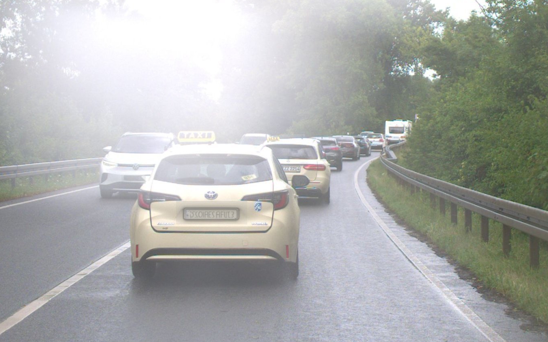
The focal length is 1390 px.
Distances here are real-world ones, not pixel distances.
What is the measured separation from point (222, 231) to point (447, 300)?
2.22m

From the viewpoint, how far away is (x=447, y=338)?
424 inches

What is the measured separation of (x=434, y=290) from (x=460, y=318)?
2.25m

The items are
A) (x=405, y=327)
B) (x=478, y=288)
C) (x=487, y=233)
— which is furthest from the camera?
(x=487, y=233)

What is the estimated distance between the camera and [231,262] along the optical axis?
1342 centimetres

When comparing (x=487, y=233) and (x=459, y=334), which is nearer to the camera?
(x=459, y=334)

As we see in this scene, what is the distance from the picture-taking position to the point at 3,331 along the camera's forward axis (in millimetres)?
10698

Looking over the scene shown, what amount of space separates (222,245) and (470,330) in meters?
3.13

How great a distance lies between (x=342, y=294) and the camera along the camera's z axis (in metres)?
13.5

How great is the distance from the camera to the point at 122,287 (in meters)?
14.0

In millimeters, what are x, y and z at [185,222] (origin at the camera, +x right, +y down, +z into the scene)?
(-860, 496, 13481)

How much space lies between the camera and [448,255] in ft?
59.2

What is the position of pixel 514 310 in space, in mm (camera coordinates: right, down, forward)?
(2167, 1252, 12525)

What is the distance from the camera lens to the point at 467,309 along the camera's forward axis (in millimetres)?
12322

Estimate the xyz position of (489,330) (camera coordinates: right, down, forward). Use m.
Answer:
(1.73, 1.27, 11.12)

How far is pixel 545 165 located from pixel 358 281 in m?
5.90

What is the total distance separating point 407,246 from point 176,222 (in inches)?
259

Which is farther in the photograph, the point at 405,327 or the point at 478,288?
the point at 478,288

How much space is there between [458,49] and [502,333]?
59.4 metres

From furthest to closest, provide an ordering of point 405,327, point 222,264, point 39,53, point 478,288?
point 39,53, point 478,288, point 222,264, point 405,327

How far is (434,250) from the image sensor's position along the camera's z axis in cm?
1876

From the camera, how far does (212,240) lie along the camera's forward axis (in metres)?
13.4
